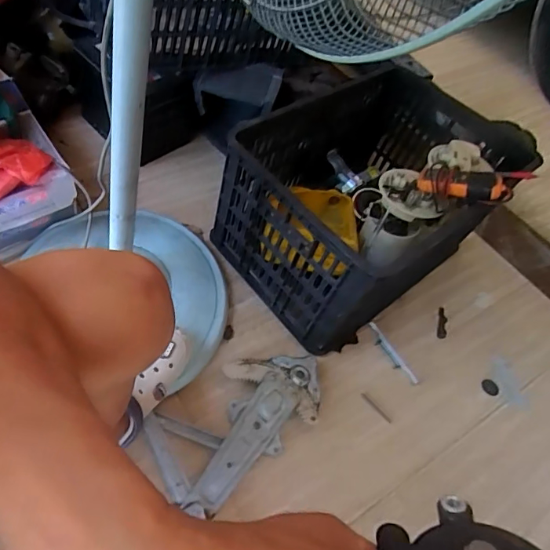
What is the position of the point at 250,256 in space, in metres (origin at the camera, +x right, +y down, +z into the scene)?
(-0.049, -0.038, 0.841)

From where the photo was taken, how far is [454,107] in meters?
0.924

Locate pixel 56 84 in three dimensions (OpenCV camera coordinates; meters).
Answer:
(-0.479, -0.418, 0.893)

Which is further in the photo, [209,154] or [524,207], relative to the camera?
[524,207]

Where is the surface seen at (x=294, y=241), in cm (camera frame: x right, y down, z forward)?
(2.6, -5.6, 71.8)

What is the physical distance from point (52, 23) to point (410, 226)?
2.935 feet

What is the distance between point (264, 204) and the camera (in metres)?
0.736

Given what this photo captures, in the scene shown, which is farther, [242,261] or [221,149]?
[221,149]

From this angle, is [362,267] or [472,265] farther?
[472,265]

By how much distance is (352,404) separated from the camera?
2.696 ft

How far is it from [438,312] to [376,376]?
20.0cm

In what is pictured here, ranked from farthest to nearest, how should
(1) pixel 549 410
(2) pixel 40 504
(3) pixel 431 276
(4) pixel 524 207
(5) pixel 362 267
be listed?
(4) pixel 524 207, (3) pixel 431 276, (1) pixel 549 410, (5) pixel 362 267, (2) pixel 40 504

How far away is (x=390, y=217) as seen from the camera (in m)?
0.850

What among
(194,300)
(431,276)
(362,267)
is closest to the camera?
(362,267)

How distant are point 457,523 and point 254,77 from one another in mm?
834

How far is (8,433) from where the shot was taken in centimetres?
18.1

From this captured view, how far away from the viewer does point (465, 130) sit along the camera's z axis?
3.039ft

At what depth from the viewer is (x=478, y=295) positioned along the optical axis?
1006 millimetres

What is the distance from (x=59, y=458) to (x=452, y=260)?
976 millimetres

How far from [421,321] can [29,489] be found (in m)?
0.845

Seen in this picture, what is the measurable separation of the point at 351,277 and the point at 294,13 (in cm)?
41.2

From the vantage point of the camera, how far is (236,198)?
0.778 m

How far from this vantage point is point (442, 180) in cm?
76.9
